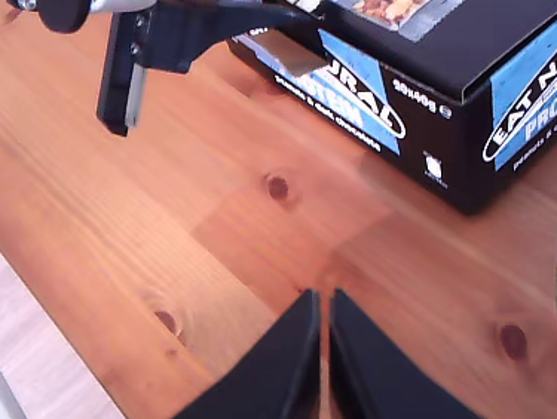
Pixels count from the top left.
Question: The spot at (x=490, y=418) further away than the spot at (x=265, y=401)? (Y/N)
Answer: Y

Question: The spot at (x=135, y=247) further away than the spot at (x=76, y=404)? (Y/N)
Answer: N

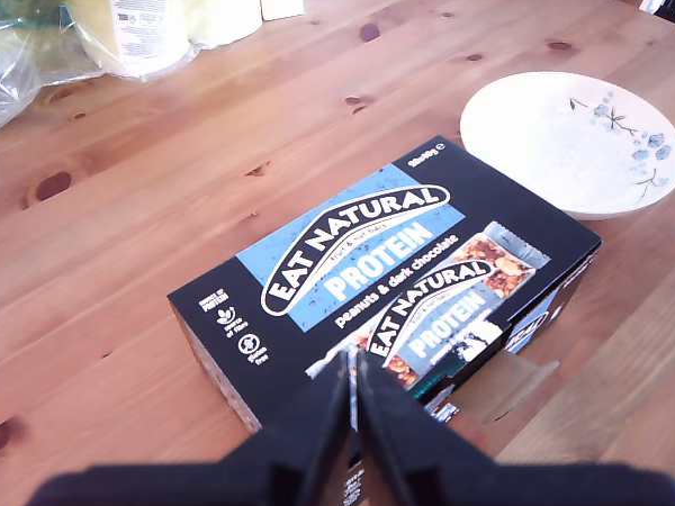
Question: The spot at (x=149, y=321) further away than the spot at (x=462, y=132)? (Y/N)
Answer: N

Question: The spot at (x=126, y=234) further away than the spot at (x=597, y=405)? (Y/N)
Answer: Y

